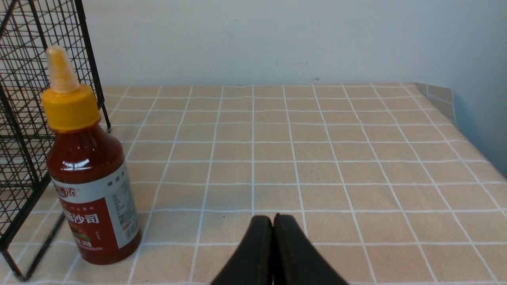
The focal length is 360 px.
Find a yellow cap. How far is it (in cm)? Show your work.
Location: (69, 103)
Edges: (52, 45), (77, 129)
Span in pixels = √((77 − 52)² + (129 − 45)²) = 88 px
Real span ≈ 5.4 cm
Depth = focal length × real span / span in pixels = 360 × 5.4 / 88 = 22.1 cm
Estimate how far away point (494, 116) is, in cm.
66.2
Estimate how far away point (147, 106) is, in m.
0.522
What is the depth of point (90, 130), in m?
0.251
